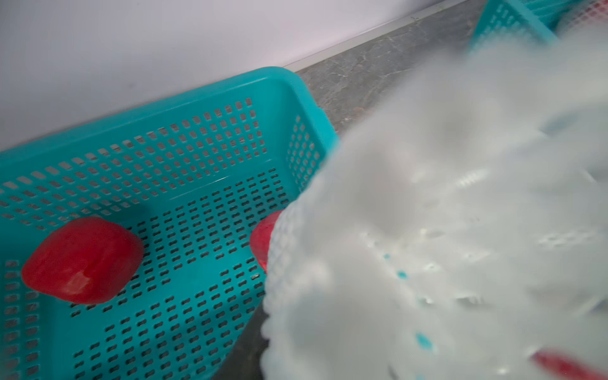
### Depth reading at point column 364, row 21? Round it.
approximately 39 centimetres

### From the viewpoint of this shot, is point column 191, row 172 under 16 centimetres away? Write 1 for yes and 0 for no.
0

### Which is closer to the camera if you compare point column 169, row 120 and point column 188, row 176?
point column 169, row 120

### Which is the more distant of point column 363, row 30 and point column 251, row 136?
point column 363, row 30

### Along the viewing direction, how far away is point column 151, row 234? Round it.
approximately 25 centimetres

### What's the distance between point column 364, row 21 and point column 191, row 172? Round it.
approximately 38 centimetres

